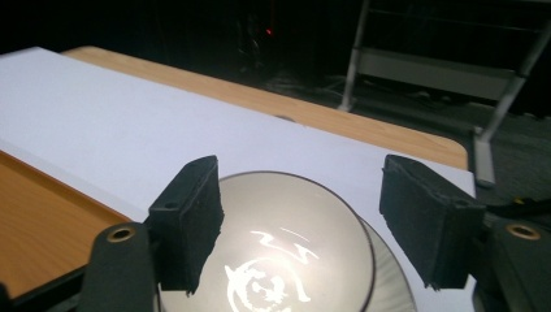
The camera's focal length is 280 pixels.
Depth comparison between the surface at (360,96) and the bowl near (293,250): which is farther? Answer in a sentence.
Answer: As for the surface at (360,96) and the bowl near (293,250), the farther away is the surface at (360,96).
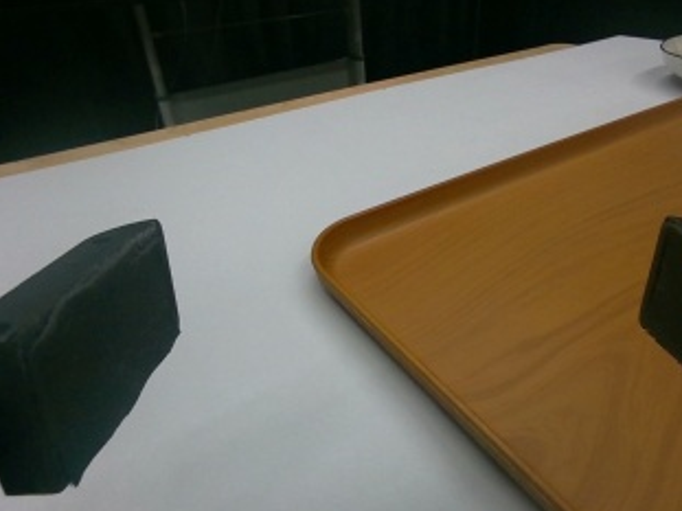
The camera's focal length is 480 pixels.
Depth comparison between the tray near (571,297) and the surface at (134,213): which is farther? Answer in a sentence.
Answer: As for the tray near (571,297) and the surface at (134,213), the farther away is the surface at (134,213).
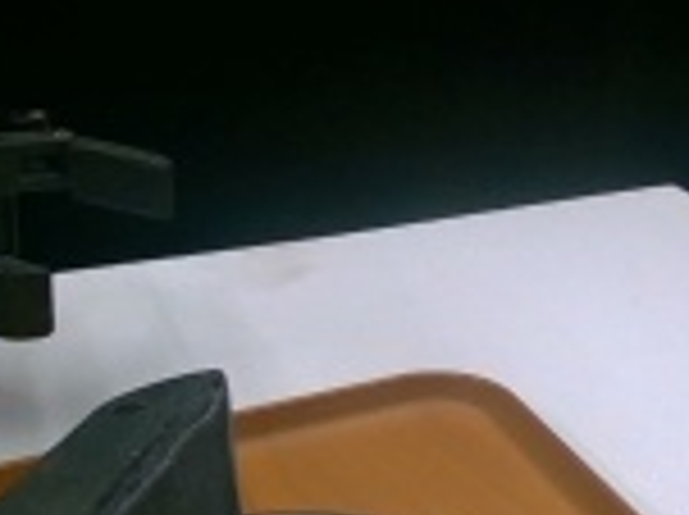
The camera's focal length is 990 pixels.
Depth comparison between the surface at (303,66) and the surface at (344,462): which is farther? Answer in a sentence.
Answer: As for the surface at (303,66) and the surface at (344,462), the farther away is the surface at (303,66).
